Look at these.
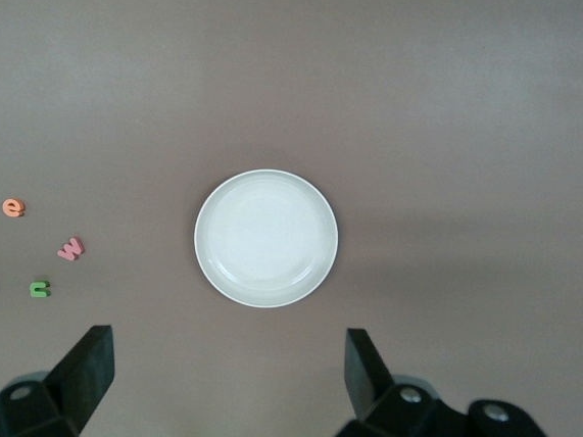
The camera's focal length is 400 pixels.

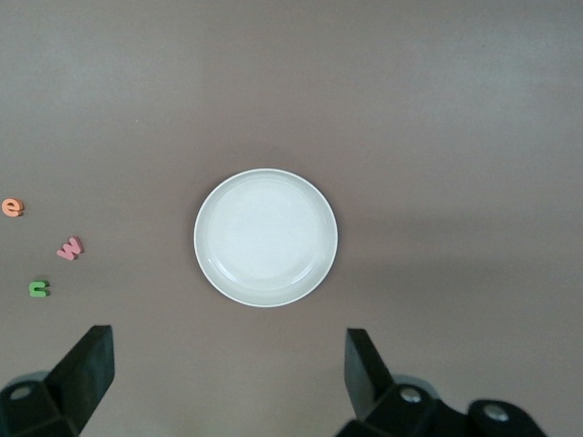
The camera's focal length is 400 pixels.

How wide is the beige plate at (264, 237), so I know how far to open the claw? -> 19.9 cm.
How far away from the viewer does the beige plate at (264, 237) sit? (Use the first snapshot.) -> 56.7 cm.
